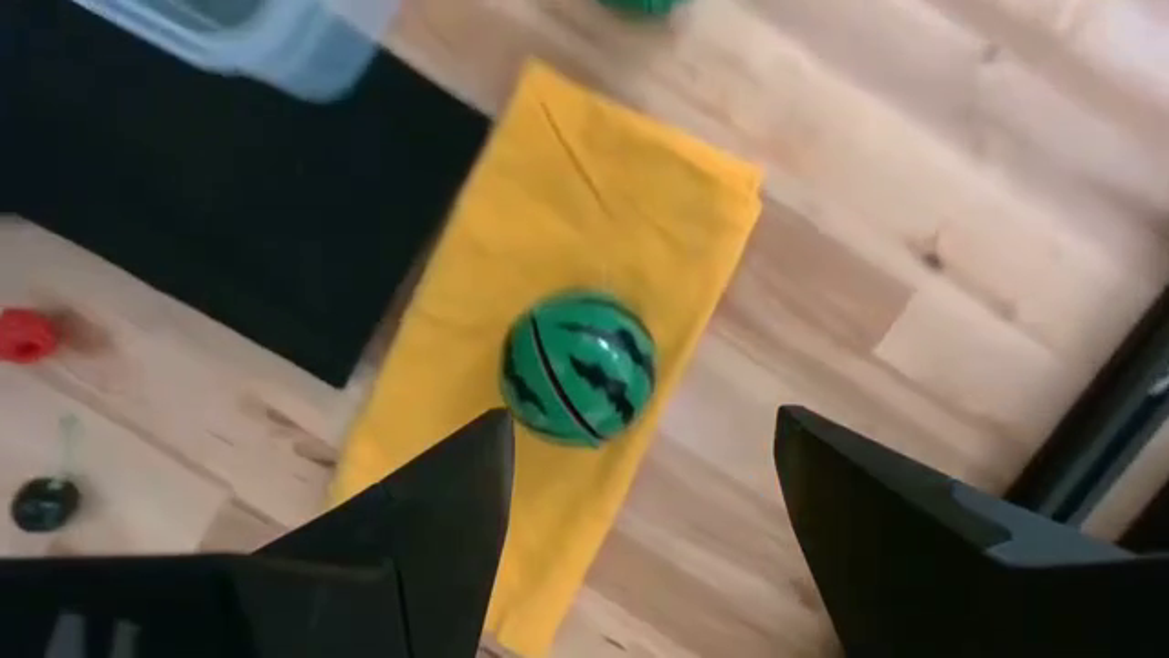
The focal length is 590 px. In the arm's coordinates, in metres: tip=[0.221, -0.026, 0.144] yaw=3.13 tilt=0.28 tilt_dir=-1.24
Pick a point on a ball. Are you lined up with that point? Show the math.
Ball: at (579, 368)
Spot straight below the gripper: (653, 347)
Error right in the picture ≈ -0.026 m
Error up in the picture ≈ -0.005 m
Picture right, in the arm's axes = (cos(yaw), sin(yaw)) = (cos(3.13), sin(3.13)) = (-1.000, 0.012)
Picture up, in the arm's axes = (-sin(yaw), cos(yaw)) = (-0.012, -1.000)
Move = error right * picture right + error up * picture up = -0.026 * (-1.000, 0.012) + (-0.005) * (-0.012, -1.000) = (0.026, 0.005) m
New position = tip + move = (0.221, -0.026) + (0.026, 0.005) = (0.247, -0.021) m
Distance to move = sqrt(0.026^2 + 0.005^2) = 0.026 m
Lined up (within 0.02 m)? 0.026 >= 0.02, so no
